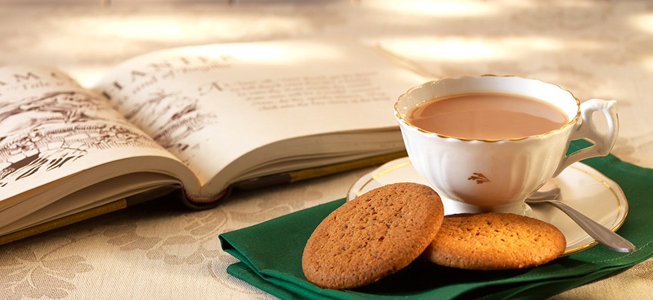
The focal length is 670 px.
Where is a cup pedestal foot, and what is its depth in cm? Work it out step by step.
Position in the image: (475, 209)
Endpoints: (444, 207), (532, 211)
Size in pixels = √((532 − 444)² + (211 − 207)²) = 88 px
Real size ≈ 4.6 cm
Distance from the camera = focal length × real size / size in pixels = 670 × 4.6 / 88 = 35.0 cm
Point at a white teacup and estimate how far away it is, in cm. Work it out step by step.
Position in the image: (500, 157)
Endpoints: (408, 155), (616, 133)
Size in pixels = √((616 − 408)² + (155 − 133)²) = 209 px
Real size ≈ 10.2 cm
Distance from the camera = focal length × real size / size in pixels = 670 × 10.2 / 209 = 32.7 cm
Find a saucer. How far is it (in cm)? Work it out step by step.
Position in the image: (571, 187)
Endpoints: (359, 179), (627, 209)
Size in pixels = √((627 − 359)² + (209 − 179)²) = 270 px
Real size ≈ 14.6 cm
Distance from the camera = focal length × real size / size in pixels = 670 × 14.6 / 270 = 36.2 cm
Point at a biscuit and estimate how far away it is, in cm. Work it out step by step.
Position in the image: (372, 236)
Endpoints: (304, 275), (439, 199)
Size in pixels = √((439 − 304)² + (275 − 199)²) = 155 px
Real size ≈ 7.0 cm
Distance from the camera = focal length × real size / size in pixels = 670 × 7.0 / 155 = 30.3 cm
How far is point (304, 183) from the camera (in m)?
0.438
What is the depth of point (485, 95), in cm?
37.3
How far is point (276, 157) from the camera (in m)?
0.419
